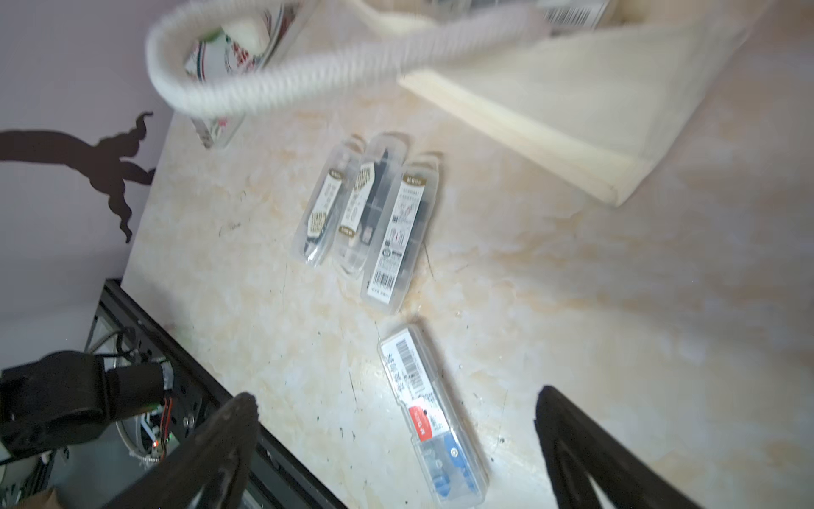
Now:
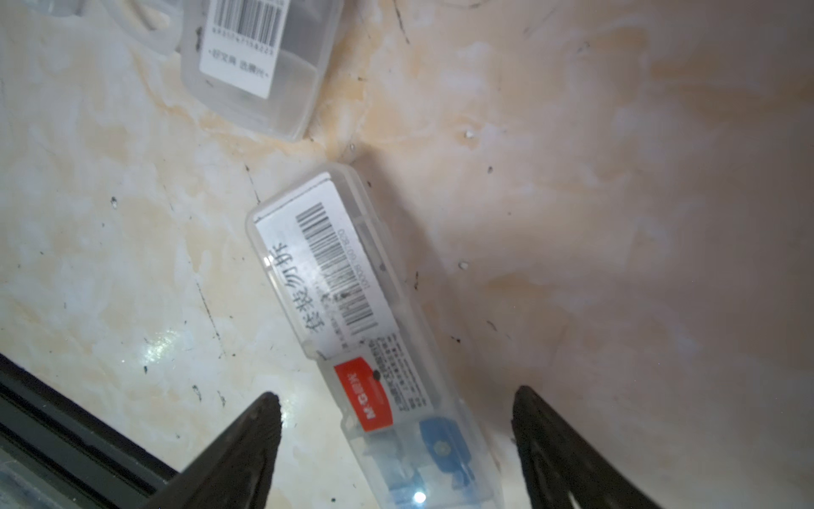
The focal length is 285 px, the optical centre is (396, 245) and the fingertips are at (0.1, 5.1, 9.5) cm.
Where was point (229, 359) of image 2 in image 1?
[359, 412]
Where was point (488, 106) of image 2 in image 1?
[464, 304]
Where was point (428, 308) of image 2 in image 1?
[447, 386]
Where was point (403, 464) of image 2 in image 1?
[438, 461]
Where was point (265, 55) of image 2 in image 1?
[388, 290]
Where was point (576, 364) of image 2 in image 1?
[513, 416]
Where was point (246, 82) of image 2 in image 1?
[382, 298]
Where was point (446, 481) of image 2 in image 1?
[458, 473]
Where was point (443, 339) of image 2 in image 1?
[453, 400]
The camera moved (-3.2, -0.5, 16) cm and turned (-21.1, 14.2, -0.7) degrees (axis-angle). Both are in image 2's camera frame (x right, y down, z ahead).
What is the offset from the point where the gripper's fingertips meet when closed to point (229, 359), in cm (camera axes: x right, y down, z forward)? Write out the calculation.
In image 1: (359, 412)
Lens distortion: small, but non-square pixels can throw off triangulation
Depth ≈ 12.7 cm
Right of the camera ≈ -7.4 cm
Down from the camera ≈ 4.8 cm
Offset = (right, down, depth) - fingertips = (-7.4, 4.8, 12.7) - (0.1, 5.1, 9.5) = (-7.5, -0.3, 3.2) cm
If I closed now, would that point be between the fingertips? no
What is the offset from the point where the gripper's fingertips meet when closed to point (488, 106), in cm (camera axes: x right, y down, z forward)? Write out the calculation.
In image 1: (464, 304)
Lens distortion: small
Without the rotation = (464, 304) rotated by (21.1, -14.2, 0.7) degrees = (391, 197)
Shift in x = 391 - 488 = -97 px
Pixels from centre = 391 - 396 = -5 px
Depth = (focal length × move right - pixels from centre × move ahead) / shift = (285 × (-3.2) - (-5) × 16) / (-97) = (-912 - (-80)) / (-97) = -832 / (-97) = 8.6 cm
Right of the camera ≈ 2.8 cm
Down from the camera ≈ -3.9 cm
Offset = (right, down, depth) - fingertips = (2.8, -3.9, 8.6) - (0.1, 5.1, 9.5) = (2.7, -9.0, -0.9) cm
If I closed now, would that point be between the fingertips? no
